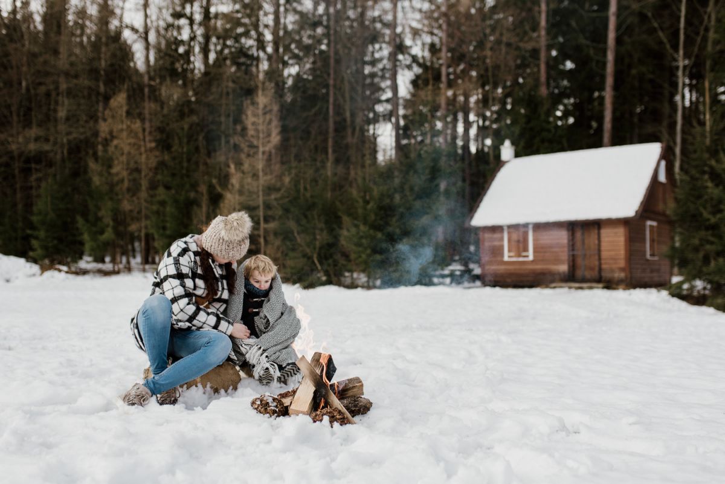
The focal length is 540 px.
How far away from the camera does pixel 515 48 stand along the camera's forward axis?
29.2 meters

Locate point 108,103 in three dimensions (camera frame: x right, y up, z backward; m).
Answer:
(-13.71, 7.47, -29.34)

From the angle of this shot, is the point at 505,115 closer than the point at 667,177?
No

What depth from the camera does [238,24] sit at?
27750mm

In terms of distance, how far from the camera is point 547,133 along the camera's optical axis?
2666 cm

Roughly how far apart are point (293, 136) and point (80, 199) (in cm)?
1169

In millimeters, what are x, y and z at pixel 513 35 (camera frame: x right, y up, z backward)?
(7842, 10707, -28172)

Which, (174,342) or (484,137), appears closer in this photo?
(174,342)

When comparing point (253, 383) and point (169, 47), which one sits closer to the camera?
point (253, 383)

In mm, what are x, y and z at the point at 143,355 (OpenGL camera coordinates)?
(-2540, -1317, -6305)

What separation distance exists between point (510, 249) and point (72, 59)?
23.7 metres

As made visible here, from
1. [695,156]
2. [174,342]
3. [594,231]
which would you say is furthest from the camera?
[594,231]

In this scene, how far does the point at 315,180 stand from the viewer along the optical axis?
73.4ft

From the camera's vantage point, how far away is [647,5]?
88.9 feet

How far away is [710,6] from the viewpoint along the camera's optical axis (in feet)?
78.2

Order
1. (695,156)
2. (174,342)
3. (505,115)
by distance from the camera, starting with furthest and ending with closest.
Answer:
(505,115)
(695,156)
(174,342)

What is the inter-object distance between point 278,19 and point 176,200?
11109 millimetres

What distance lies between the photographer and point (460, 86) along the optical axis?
25734mm

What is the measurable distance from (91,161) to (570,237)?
22420mm

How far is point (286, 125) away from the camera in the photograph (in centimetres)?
3078

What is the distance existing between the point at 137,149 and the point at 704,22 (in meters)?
26.3

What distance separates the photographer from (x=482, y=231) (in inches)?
805

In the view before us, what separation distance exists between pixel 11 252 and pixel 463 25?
24.5 meters
